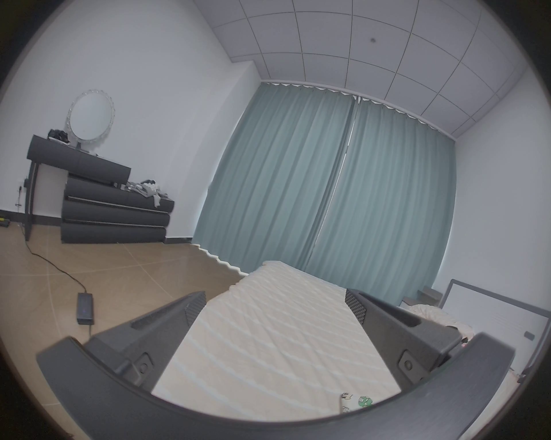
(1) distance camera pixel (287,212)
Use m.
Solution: 1.71 metres.
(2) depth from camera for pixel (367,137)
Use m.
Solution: 1.54 metres.
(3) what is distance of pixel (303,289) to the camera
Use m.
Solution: 0.93 metres.
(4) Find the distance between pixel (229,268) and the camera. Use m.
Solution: 1.80 metres.
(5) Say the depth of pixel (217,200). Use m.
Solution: 1.93 metres.
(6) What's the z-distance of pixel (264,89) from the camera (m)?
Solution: 1.94 metres.
